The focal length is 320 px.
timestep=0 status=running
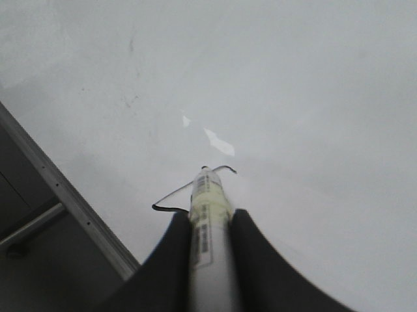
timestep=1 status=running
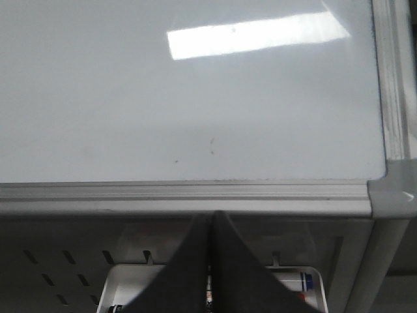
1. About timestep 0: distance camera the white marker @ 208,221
Depth: 0.101 meters.
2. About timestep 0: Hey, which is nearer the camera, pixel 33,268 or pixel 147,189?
The closer one is pixel 147,189.
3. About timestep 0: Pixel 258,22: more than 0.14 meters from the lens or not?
Yes.
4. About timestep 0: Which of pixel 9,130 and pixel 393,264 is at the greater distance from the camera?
That would be pixel 9,130.
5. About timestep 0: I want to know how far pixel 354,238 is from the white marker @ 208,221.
Best guess: 0.113 meters.
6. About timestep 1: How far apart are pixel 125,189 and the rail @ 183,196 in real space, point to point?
Looks like 0.040 meters.
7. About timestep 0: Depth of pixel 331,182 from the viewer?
0.186 meters from the camera.
